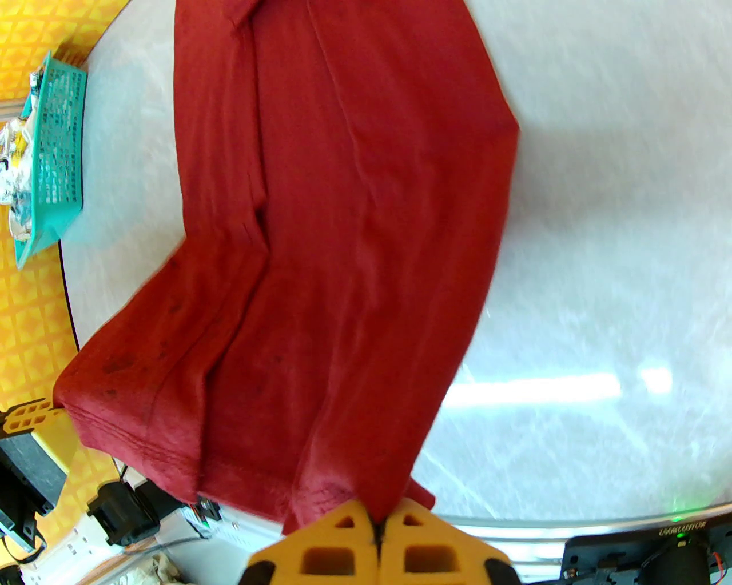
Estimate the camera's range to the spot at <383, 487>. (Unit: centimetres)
8.4 centimetres.
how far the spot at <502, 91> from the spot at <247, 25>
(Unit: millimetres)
218 millimetres.
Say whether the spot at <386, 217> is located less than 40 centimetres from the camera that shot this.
Yep.
